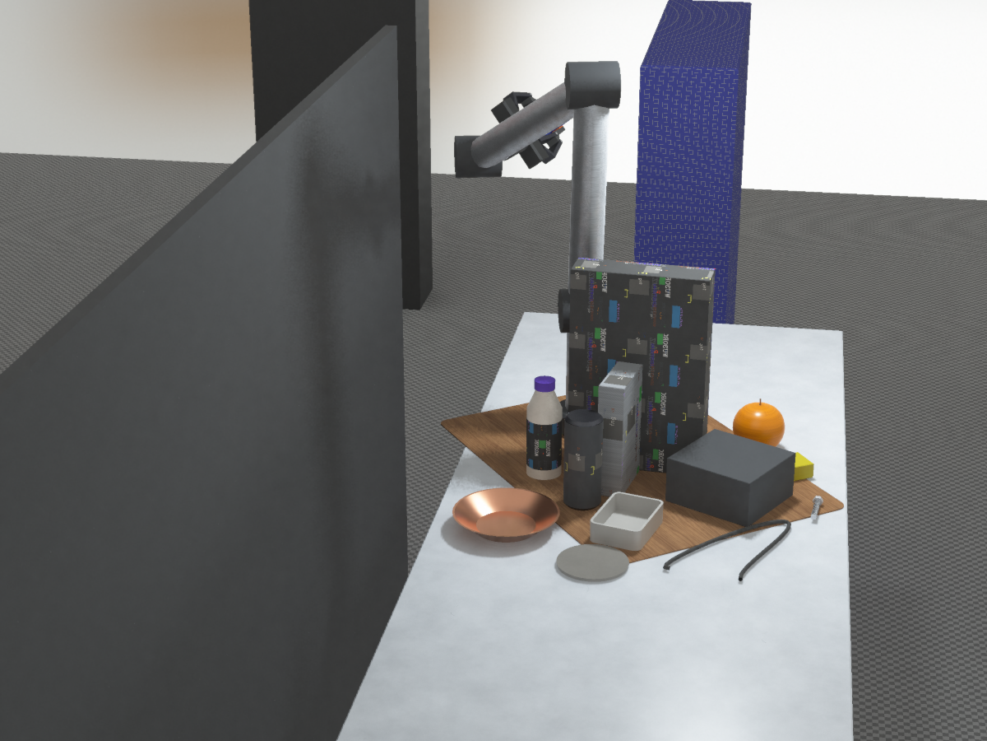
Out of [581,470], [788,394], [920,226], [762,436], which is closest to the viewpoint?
[581,470]

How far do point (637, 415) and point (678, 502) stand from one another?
5.51 inches

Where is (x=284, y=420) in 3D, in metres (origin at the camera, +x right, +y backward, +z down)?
(-0.294, -2.522, 0.070)

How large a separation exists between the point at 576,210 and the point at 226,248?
582mm

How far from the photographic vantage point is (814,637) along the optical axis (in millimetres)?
2179

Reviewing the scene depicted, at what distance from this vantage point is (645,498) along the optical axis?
2.459 m

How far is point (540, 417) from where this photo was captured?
2.540m

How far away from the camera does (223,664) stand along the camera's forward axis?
2.310m

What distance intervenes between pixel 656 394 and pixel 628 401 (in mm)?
79

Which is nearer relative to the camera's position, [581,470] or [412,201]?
[581,470]

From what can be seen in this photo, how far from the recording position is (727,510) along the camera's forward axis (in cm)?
245.1

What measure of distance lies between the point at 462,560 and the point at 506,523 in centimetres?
11.4

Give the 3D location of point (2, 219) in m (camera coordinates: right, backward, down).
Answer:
(-1.812, -6.614, -0.556)

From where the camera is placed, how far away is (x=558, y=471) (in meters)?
2.585

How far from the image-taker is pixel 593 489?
8.118ft

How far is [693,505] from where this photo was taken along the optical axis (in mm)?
2485

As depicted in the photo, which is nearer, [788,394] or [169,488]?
[169,488]
